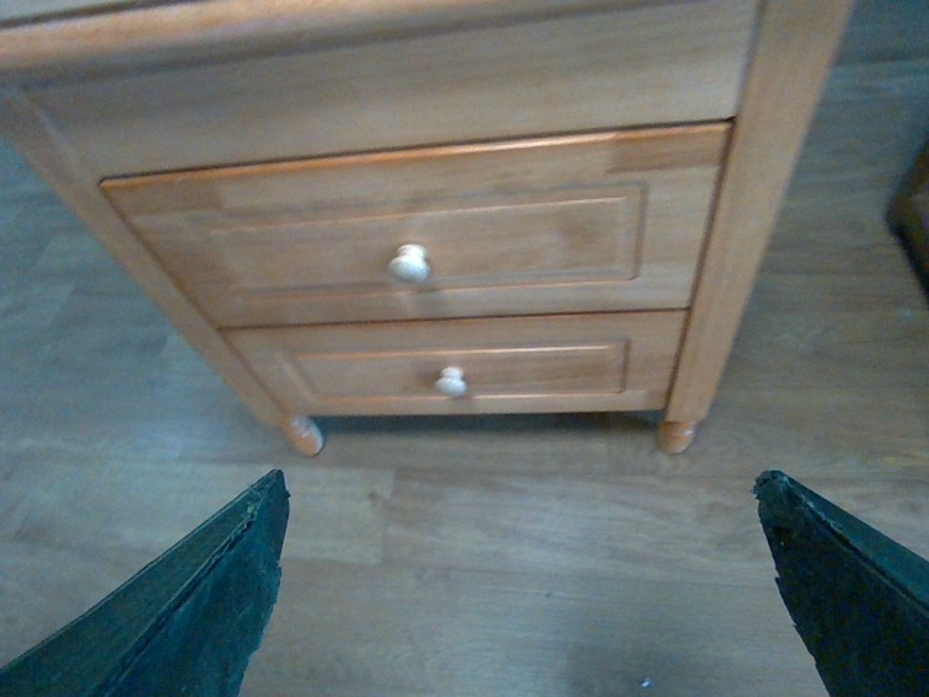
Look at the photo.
Should a centred tool travel away from or towards the left side of the frame to grab the wooden drawer seen at (640,64)?
=> Away from
Taking leftward in the camera view as positive, is the sideways position of the round pale knob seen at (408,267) minus that of the gripper negative or positive?
=> Positive
Swiping the round pale knob away from the gripper: left or right, from the camera's view?
=> Left
